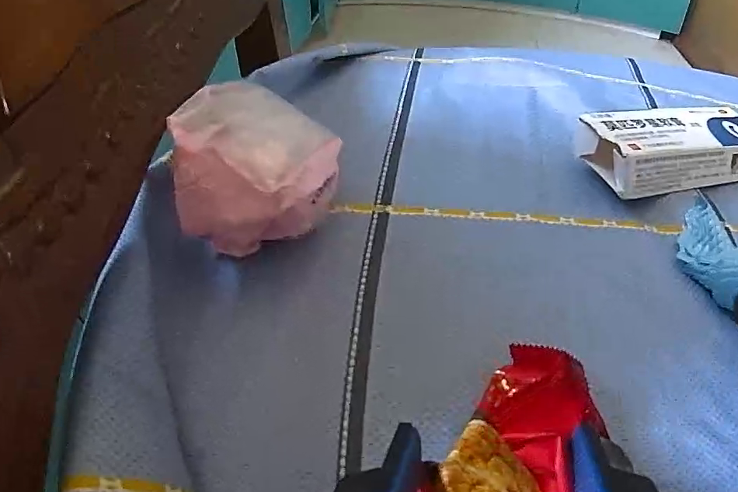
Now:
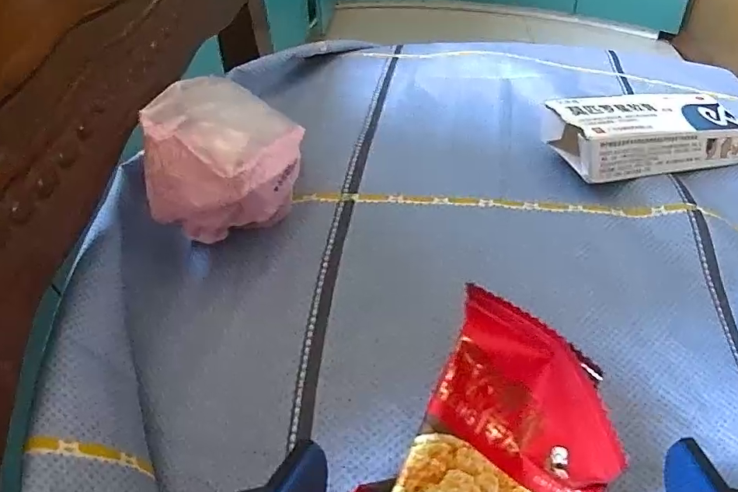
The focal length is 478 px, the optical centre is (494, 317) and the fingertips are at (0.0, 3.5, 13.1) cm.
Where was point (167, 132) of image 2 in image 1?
[201, 142]
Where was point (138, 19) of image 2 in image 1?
[163, 19]
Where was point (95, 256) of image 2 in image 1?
[123, 273]
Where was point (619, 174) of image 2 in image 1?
[652, 190]
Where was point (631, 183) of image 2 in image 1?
[662, 198]
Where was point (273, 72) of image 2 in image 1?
[295, 75]
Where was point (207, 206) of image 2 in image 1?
[245, 221]
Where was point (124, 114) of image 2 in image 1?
[152, 121]
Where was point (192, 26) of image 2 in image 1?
[216, 26]
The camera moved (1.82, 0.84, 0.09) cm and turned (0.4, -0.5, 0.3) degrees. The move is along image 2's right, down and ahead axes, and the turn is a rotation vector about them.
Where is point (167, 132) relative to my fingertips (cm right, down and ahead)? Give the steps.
Match in image 1: (201, 142)
Lens distortion: too large to triangulate
Estimated depth ≈ 13.0 cm
Right of the camera ≈ -11.5 cm
Down from the camera ≈ -6.5 cm
From the fingertips = (right, down, depth) − fingertips = (-11.5, -6.5, 13.0) − (0.0, 3.5, 13.1) = (-11.5, -10.0, -0.1) cm
Would the fingertips close on that exact spot? no
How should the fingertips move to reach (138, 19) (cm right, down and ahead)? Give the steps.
Match in image 1: (163, 19)
Lens distortion: too large to triangulate
Estimated depth ≈ 12.4 cm
Right of the camera ≈ -14.4 cm
Down from the camera ≈ -12.1 cm
From the fingertips = (right, down, depth) − fingertips = (-14.4, -12.1, 12.4) − (0.0, 3.5, 13.1) = (-14.4, -15.6, -0.7) cm
Would the fingertips close on that exact spot? no
